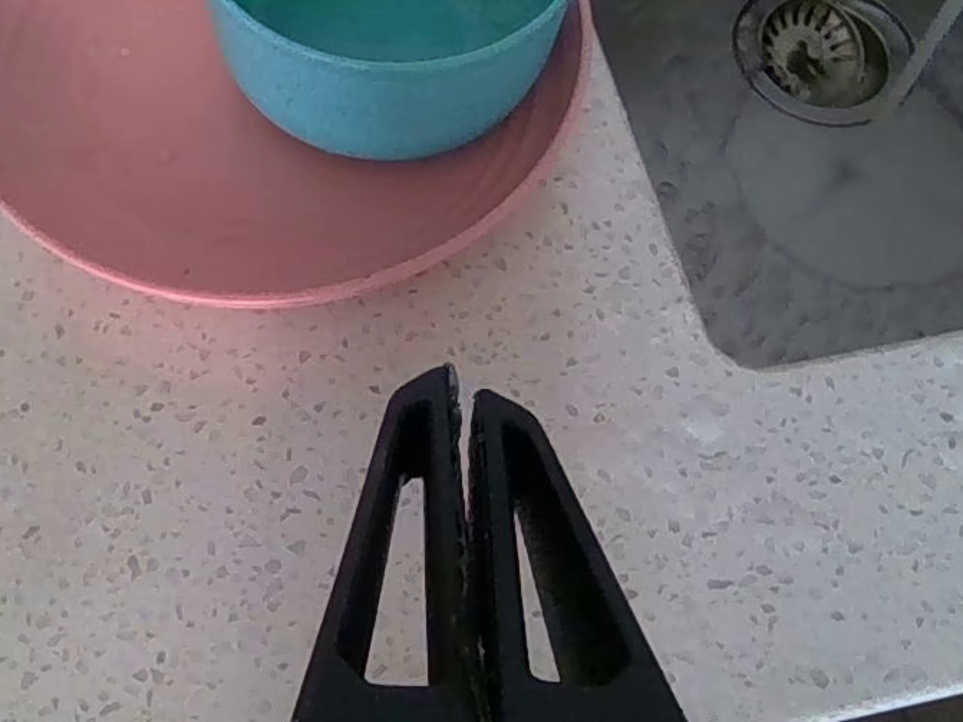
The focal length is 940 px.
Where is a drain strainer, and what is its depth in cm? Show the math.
Location: (817, 38)
Edge pixels: (748, 3), (880, 90)
Size in pixels = sqrt((880 - 748)^2 + (90 - 3)^2) = 158 px
Physical size: about 5.6 cm
Distance from the camera = focal length * physical size / size in pixels = 940 * 5.6 / 158 = 33.3 cm
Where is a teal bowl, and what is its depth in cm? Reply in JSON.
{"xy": [391, 16], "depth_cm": 31.2}
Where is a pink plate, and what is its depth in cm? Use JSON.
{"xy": [122, 149], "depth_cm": 29.8}
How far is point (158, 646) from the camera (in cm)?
25.4
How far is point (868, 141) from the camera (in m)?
0.32
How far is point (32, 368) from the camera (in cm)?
28.1
